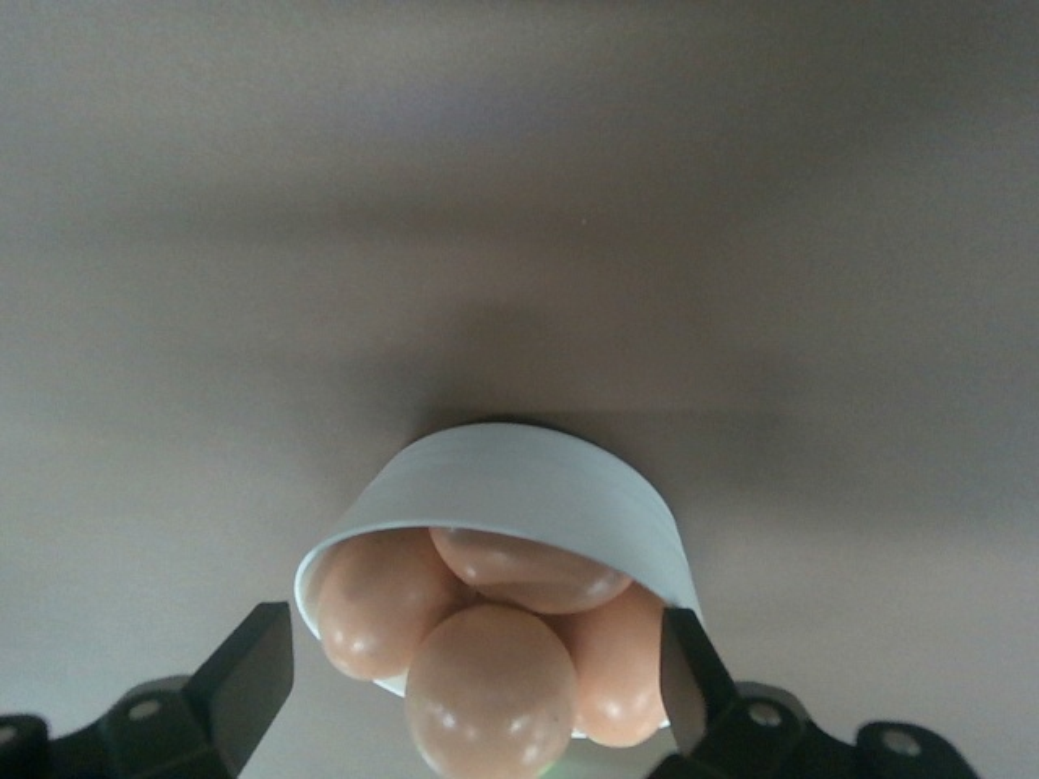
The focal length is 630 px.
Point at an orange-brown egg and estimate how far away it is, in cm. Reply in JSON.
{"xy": [492, 682], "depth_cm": 14.6}
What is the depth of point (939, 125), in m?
0.112
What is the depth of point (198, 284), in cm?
16.8
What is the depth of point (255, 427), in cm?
20.4
